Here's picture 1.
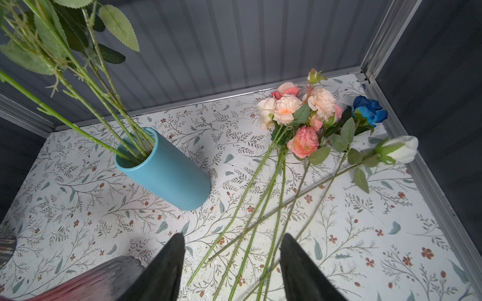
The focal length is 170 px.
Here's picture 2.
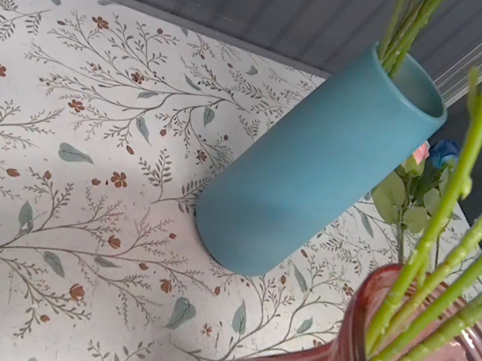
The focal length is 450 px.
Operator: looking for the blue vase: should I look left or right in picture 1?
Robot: left
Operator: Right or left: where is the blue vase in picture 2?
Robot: right
